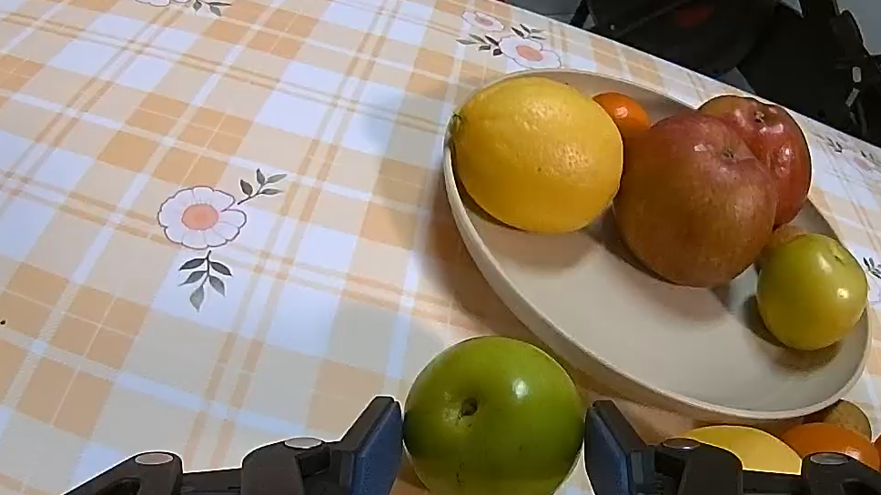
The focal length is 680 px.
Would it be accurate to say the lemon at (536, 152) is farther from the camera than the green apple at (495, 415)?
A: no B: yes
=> B: yes
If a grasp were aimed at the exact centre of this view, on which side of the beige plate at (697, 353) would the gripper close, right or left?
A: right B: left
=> B: left
